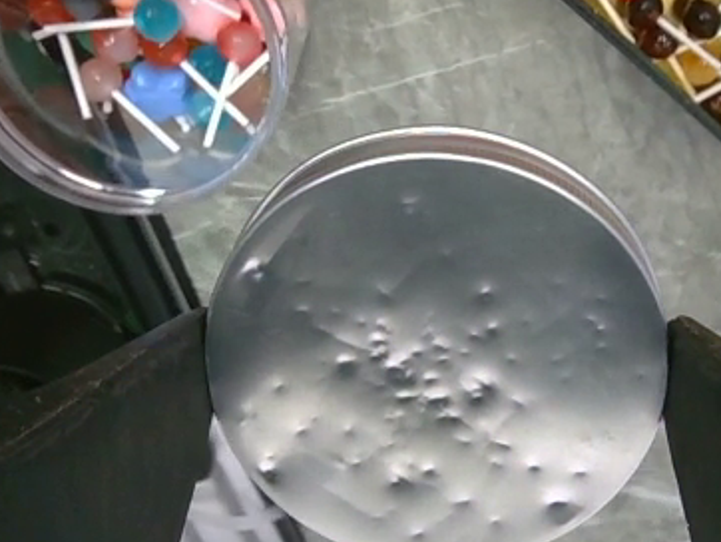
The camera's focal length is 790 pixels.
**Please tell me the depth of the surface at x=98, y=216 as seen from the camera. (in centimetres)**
Around 33.8 centimetres.

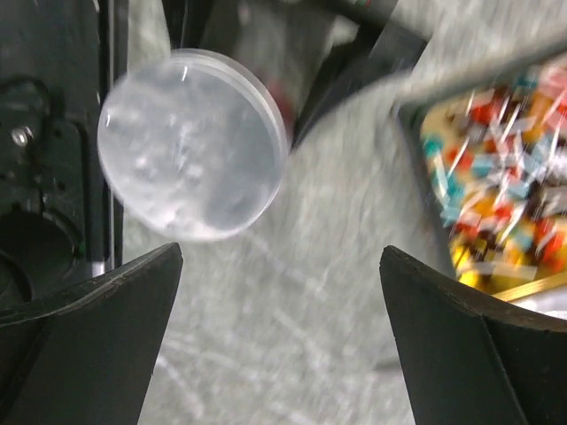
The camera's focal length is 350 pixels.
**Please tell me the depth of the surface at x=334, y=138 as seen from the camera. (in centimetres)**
Around 26.0 centimetres.

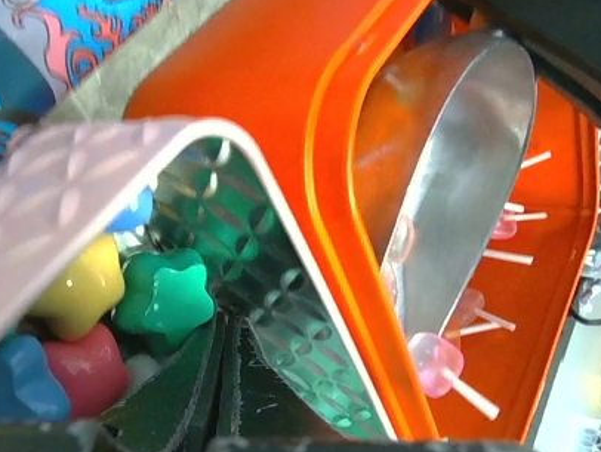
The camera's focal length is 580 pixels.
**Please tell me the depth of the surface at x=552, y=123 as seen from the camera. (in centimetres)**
Around 27.9 centimetres.

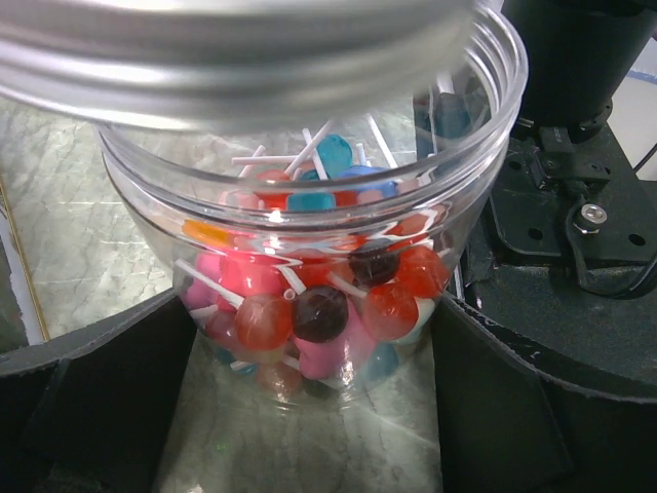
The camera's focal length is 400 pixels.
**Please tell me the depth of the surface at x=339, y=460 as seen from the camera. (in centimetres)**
Around 12.2 centimetres.

